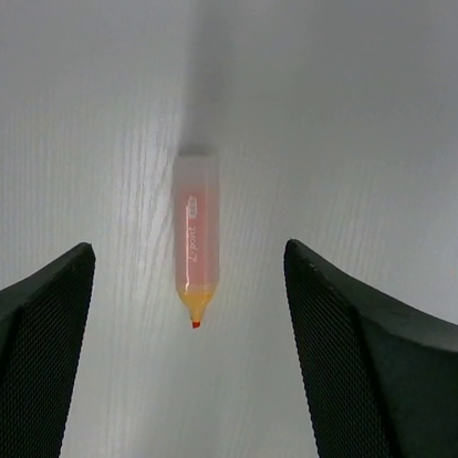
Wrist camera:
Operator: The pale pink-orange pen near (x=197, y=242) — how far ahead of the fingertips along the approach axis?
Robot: It's 5.5 cm.
